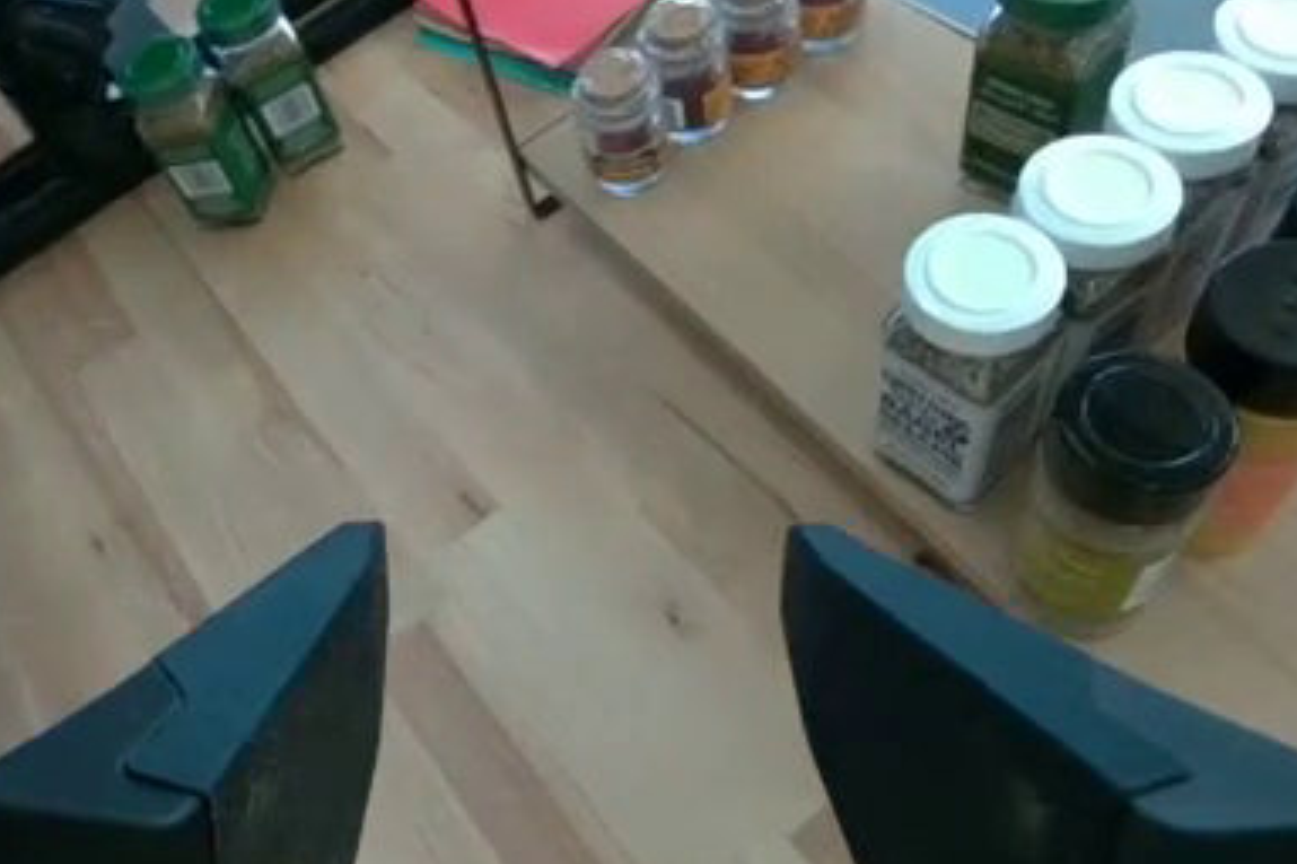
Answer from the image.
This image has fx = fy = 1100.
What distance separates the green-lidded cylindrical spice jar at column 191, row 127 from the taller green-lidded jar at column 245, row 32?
5.7 centimetres.
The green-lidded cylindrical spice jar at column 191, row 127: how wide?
4.9 centimetres.
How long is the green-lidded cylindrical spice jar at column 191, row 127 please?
10.6 centimetres.
